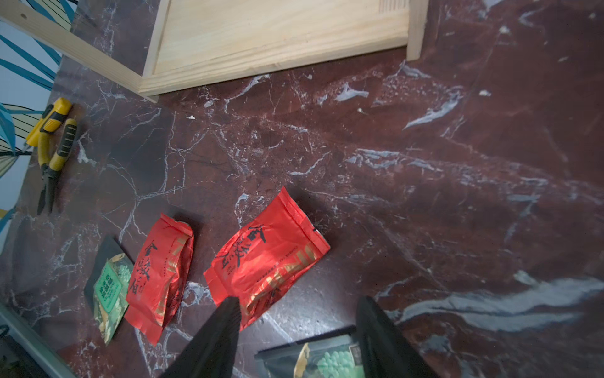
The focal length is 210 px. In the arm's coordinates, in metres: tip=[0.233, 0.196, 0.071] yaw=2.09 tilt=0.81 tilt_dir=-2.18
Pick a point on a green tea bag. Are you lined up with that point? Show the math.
Green tea bag: pixel (114, 278)
Spot straight below the gripper: (334, 284)
Error right in the picture ≈ -0.258 m
Error up in the picture ≈ -0.014 m, ignoring height (the point only appears above the landing spot because of the viewpoint)
Picture right, in the arm's axes = (cos(yaw), sin(yaw)) = (cos(2.09), sin(2.09)) = (-0.496, 0.868)
Picture up, in the arm's axes = (-sin(yaw), cos(yaw)) = (-0.868, -0.496)
Move = error right × picture right + error up × picture up = -0.258 × (-0.496, 0.868) + (-0.014) × (-0.868, -0.496) = (0.140, -0.217) m
Goal = tip + move = (0.233, 0.196) + (0.140, -0.217) = (0.373, -0.021) m
Length of the move = √(0.140² + (-0.217)²) = 0.258 m
Lined up (within 0.02 m)? 0.258 ≥ 0.02, so no
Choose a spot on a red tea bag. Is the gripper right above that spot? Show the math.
Red tea bag: pixel (277, 246)
Spot straight below the gripper: (334, 284)
Error right in the picture ≈ -0.034 m
Error up in the picture ≈ 0.024 m
Picture right, in the arm's axes = (cos(yaw), sin(yaw)) = (cos(2.09), sin(2.09)) = (-0.496, 0.868)
Picture up, in the arm's axes = (-sin(yaw), cos(yaw)) = (-0.868, -0.496)
Move = error right × picture right + error up × picture up = -0.034 × (-0.496, 0.868) + 0.024 × (-0.868, -0.496) = (-0.004, -0.041) m
Goal = tip + move = (0.233, 0.196) + (-0.004, -0.041) = (0.229, 0.155) m
Length of the move = √((-0.004)² + (-0.041)²) = 0.041 m
Lined up (within 0.02 m)? 0.041 ≥ 0.02, so no
